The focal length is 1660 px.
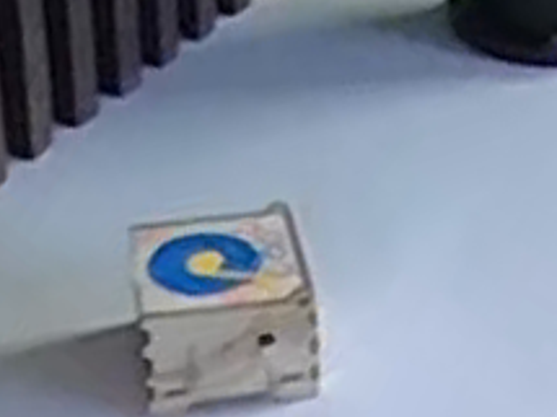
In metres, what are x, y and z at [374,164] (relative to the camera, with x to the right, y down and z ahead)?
(0.062, -0.029, 1.076)

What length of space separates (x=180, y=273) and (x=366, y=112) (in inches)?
15.39

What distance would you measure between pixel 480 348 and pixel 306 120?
216mm

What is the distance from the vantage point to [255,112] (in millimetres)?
1035

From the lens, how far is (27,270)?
0.800 metres

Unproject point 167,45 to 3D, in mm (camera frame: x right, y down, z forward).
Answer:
(-64, -95, 969)

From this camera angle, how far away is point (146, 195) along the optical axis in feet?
3.159

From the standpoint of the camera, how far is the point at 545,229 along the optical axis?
115.0 cm

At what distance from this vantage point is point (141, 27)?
949 mm

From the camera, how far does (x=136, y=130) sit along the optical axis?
3.153 feet

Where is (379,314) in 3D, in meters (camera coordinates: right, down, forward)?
(0.068, 0.071, 1.122)

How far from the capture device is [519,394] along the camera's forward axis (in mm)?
1147

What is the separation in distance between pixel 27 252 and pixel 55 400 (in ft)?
0.458

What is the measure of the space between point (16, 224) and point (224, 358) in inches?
7.74

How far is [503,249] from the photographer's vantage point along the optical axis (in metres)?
1.132

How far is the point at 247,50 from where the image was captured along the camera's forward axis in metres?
1.010

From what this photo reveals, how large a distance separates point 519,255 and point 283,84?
0.223 m
